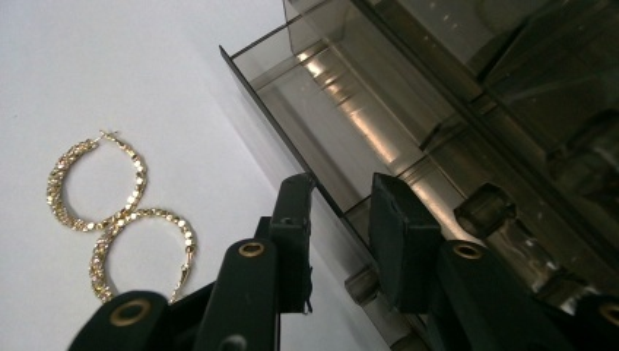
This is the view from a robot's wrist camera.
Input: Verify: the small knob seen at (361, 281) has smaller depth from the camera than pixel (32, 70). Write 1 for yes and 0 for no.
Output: 1
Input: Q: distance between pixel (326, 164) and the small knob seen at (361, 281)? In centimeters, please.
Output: 5.4 centimeters
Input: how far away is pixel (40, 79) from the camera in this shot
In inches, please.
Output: 6.3 inches
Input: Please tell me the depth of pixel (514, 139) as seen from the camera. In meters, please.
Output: 0.062 meters
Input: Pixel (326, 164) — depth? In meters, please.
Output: 0.137 meters
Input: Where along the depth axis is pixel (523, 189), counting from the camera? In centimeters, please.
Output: 6.7 centimeters
